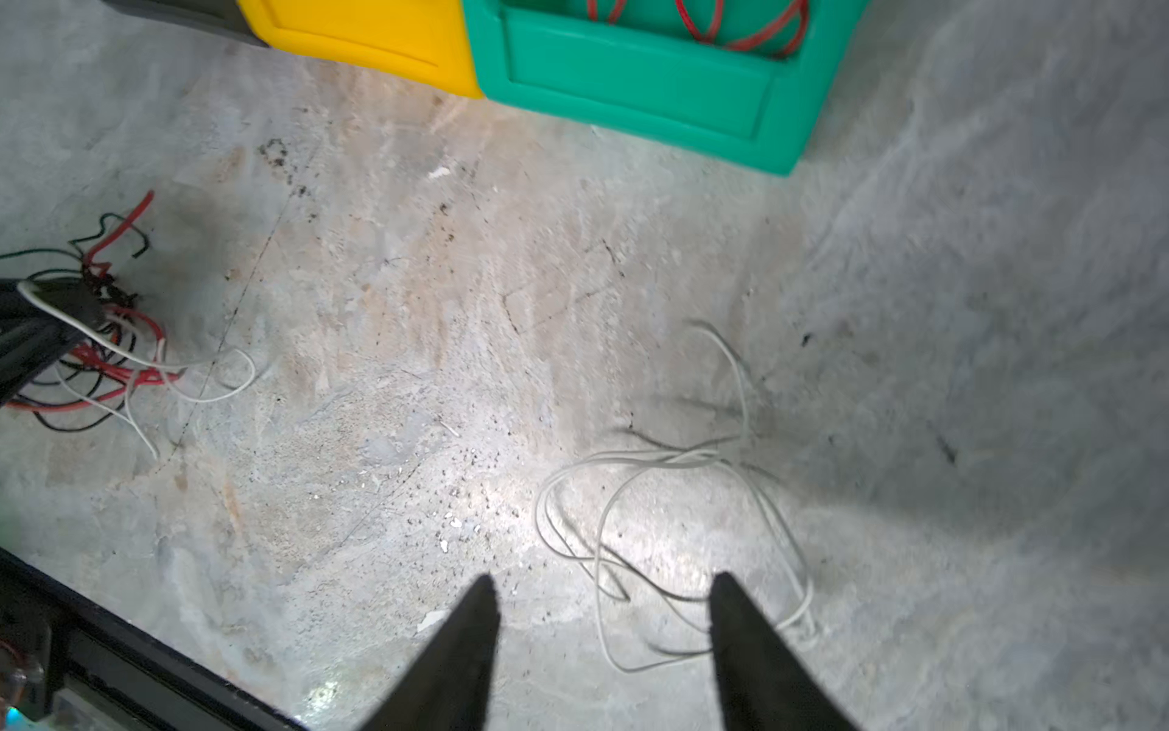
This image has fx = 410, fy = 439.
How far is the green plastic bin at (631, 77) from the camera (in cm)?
13.9
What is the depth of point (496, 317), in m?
0.192
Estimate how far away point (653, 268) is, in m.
0.173
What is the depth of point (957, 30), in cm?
14.5
